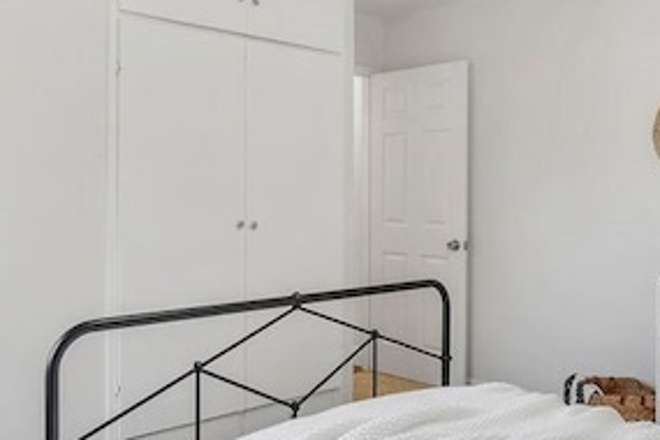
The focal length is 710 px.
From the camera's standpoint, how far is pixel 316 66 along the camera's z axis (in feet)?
11.4

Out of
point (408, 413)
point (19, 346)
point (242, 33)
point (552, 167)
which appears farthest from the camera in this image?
point (552, 167)

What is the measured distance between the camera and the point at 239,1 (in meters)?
3.13

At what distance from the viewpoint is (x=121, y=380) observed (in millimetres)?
2774

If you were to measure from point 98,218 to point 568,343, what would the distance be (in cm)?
256

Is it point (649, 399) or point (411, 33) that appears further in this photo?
point (411, 33)

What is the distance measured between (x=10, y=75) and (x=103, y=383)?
3.93 feet

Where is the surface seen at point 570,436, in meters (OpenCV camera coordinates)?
(0.54, 0.48, 1.63)

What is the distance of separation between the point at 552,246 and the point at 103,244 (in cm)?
242

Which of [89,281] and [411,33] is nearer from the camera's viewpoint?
[89,281]

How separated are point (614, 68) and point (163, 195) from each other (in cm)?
239

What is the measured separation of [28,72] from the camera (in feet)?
8.30

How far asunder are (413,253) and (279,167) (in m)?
1.48

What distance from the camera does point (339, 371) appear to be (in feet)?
11.5

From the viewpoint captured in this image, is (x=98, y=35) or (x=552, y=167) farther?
(x=552, y=167)

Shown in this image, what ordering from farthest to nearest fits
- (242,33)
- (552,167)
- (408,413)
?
(552,167), (242,33), (408,413)

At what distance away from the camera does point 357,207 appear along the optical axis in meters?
4.92

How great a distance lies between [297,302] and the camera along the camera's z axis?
8.60 ft

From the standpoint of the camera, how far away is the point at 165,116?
2900mm

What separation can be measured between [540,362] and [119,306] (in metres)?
2.38

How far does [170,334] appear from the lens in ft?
9.55

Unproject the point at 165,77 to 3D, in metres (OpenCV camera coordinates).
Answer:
(-0.68, -0.59, 2.89)

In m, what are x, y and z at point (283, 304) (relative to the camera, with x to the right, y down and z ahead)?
(-0.17, 0.30, 2.57)
